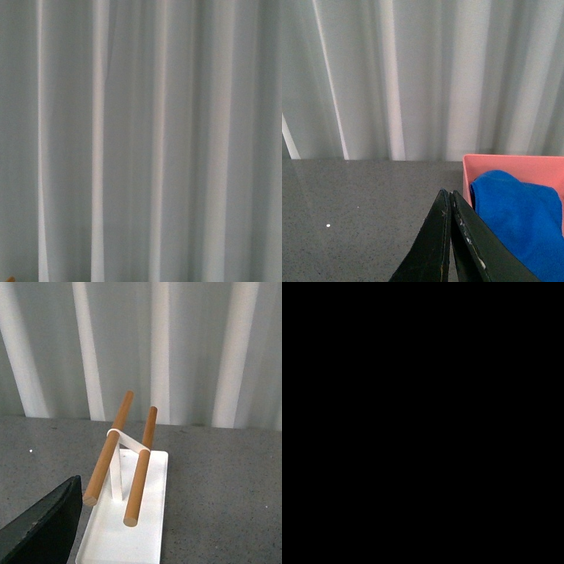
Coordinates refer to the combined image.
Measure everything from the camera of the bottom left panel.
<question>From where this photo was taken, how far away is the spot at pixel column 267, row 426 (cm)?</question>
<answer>Approximately 69cm.</answer>
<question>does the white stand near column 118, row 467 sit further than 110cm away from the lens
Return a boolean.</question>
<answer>False</answer>
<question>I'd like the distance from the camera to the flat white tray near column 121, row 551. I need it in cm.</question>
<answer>The depth is 40cm.</answer>
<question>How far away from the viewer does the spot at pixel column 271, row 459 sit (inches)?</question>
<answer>Its depth is about 22in.</answer>
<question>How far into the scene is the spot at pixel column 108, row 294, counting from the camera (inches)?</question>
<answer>Roughly 22in from the viewpoint.</answer>
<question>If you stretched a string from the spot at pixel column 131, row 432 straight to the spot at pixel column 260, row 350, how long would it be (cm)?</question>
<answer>It's about 33cm.</answer>
